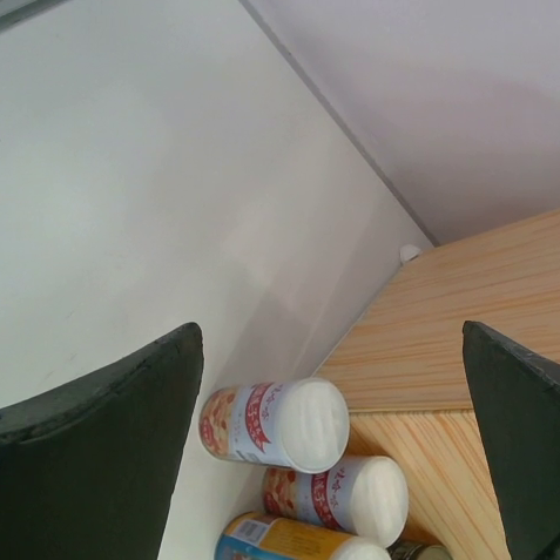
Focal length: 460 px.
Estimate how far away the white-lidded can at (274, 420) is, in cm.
32.4
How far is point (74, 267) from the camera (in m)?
0.354
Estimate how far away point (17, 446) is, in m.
0.062
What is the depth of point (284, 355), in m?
0.472
